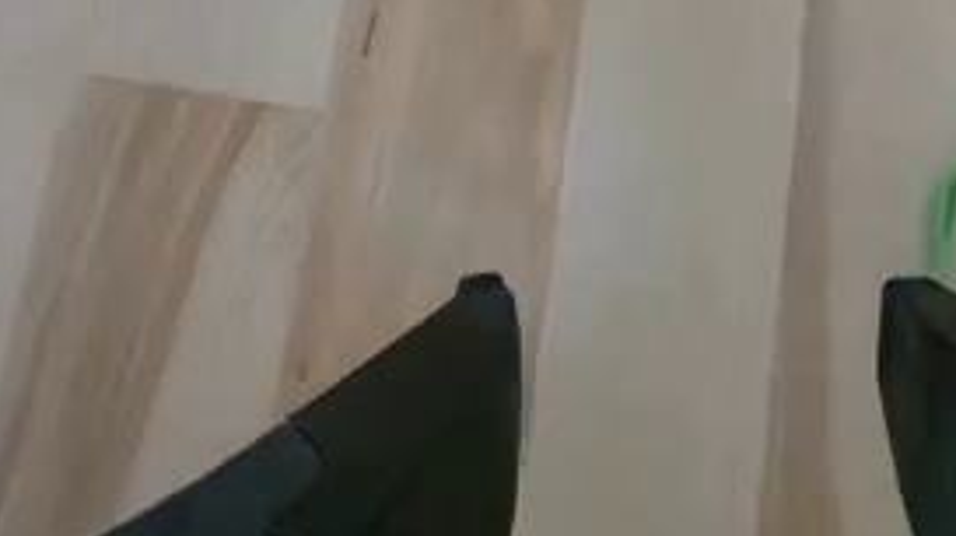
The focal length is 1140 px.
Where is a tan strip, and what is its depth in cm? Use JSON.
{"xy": [463, 15], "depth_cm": 20.9}
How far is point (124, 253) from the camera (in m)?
0.190
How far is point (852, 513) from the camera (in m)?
0.208
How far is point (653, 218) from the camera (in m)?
0.210
